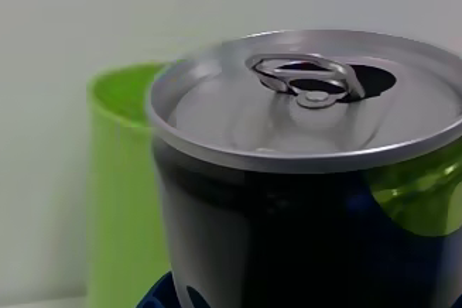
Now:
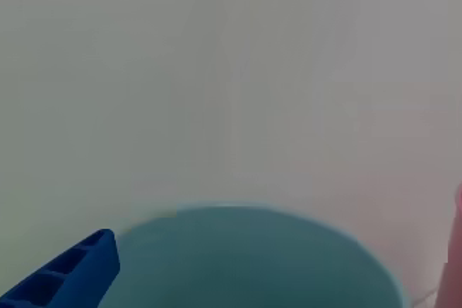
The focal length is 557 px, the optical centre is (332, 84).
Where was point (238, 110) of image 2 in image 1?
[424, 7]
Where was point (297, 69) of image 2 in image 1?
out of view
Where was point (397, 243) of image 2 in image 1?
out of view
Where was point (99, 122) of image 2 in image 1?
out of view
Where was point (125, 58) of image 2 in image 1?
out of view
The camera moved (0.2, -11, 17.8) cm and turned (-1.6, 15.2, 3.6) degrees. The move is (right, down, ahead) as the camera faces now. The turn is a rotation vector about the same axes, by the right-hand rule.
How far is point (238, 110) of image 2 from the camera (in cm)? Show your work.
In image 1: (424, 7)
Lens distortion: small
Without the rotation = (424, 7) rotated by (1.6, -15.2, -3.6) degrees = (270, -9)
Parallax in y = -9 − 110 = -119 px
Pixels from centre = -9 − 84 = -93 px
Depth = (focal length × move down − pixels from centre × move ahead) ÷ parallax = (557 × (-11) − (-93) × 17.8) ÷ (-119) = (-6127 − (-1655.4)) ÷ (-119) = -4471.6 ÷ (-119) = 37.6 cm
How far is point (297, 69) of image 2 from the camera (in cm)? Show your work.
In image 1: out of view, so can't triangulate
Depth by eye ≈ 39.8 cm
